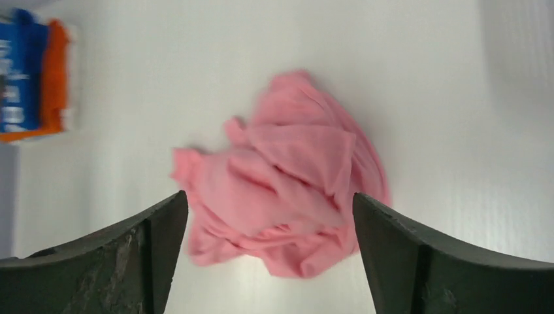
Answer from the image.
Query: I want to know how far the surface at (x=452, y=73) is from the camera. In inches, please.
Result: roughly 11.1 inches
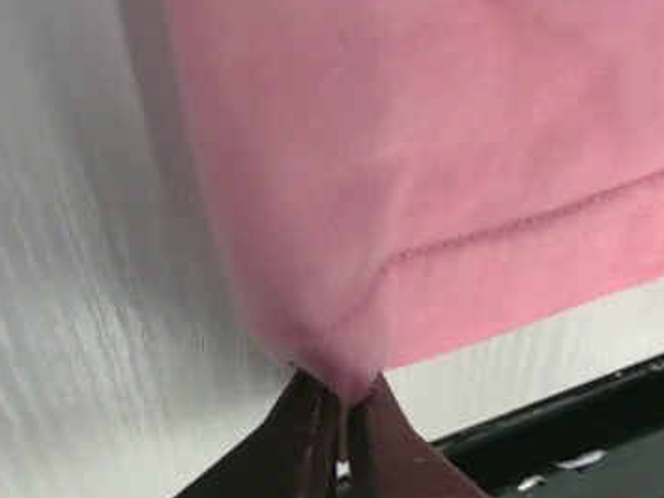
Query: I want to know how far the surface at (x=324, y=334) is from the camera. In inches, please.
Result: roughly 5.2 inches
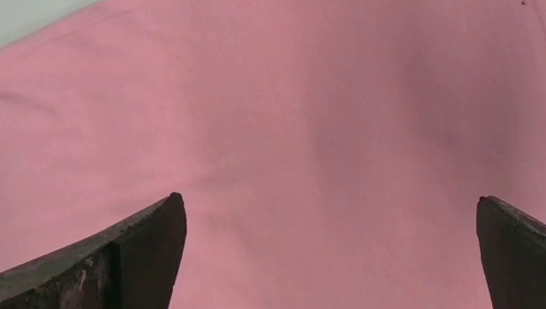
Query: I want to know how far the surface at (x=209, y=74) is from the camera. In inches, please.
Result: roughly 9.7 inches
